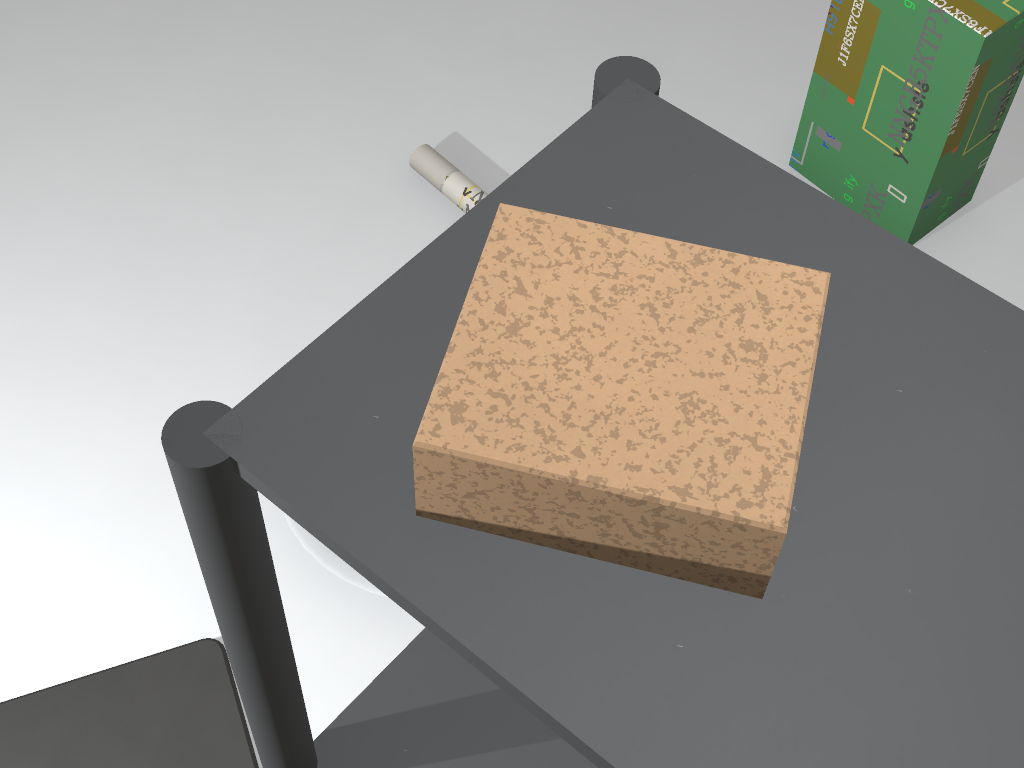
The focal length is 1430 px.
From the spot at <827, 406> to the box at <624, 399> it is 0.061 m.
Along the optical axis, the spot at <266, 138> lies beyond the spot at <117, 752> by 0.257 m.
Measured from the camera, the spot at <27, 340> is 0.839 m away.
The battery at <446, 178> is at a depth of 0.901 m.
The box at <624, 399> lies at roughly 0.292 m from the camera.
